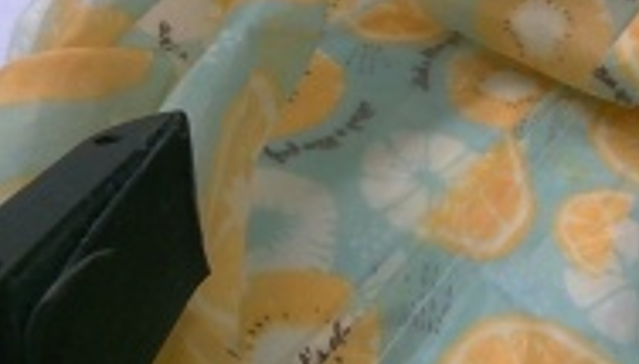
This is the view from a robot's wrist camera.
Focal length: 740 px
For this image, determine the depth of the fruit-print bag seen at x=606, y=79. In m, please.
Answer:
I'd say 0.210 m.
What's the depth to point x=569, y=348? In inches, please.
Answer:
It's about 7.1 in away.
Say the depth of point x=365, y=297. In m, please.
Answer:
0.189 m, roughly.
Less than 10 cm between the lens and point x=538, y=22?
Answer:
No
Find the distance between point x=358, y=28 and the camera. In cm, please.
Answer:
It's 24.9 cm away.
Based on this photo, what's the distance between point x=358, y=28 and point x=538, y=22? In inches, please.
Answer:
They're about 2.5 in apart.
